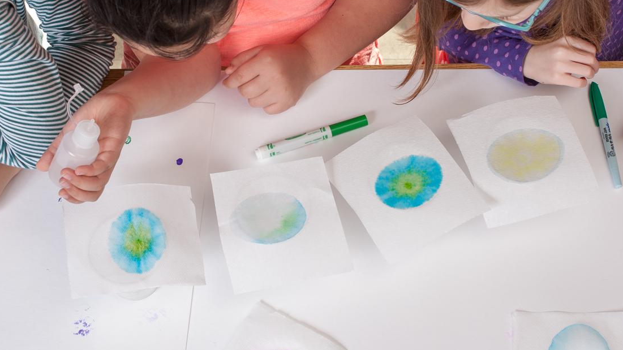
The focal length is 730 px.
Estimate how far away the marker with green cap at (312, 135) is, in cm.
94.1
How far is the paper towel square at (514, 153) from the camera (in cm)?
90.1
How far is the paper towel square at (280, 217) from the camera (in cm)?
87.3
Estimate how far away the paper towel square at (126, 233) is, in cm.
86.6
